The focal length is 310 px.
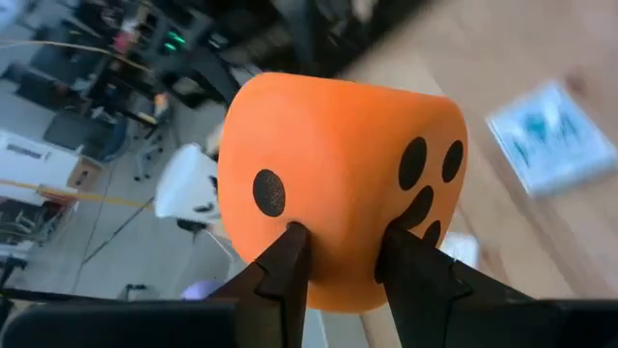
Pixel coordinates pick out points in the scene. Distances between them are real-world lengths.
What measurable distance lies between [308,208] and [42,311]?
69 millimetres

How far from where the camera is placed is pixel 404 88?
437 mm

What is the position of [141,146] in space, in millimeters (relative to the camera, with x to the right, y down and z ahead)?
(-2342, -421, 4279)

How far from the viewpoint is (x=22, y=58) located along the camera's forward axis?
3.607 m

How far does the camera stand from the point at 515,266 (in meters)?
0.270

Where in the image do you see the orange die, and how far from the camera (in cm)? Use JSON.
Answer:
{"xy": [338, 184], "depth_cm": 8.9}

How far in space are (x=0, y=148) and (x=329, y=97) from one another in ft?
21.437

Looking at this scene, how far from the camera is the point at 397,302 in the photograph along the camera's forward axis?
86 millimetres

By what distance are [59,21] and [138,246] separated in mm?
2958

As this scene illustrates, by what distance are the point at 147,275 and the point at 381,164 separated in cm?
324.1

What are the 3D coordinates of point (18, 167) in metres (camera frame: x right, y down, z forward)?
(-4.579, -0.146, 4.841)

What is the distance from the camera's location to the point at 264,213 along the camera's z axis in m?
0.112

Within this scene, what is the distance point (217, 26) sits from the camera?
26.8 cm

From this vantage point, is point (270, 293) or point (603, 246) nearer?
point (270, 293)

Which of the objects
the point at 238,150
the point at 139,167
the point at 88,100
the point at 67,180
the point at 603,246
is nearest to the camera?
the point at 238,150

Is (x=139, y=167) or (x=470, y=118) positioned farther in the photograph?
(x=139, y=167)

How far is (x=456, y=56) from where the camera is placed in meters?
0.396

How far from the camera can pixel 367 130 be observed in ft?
0.292
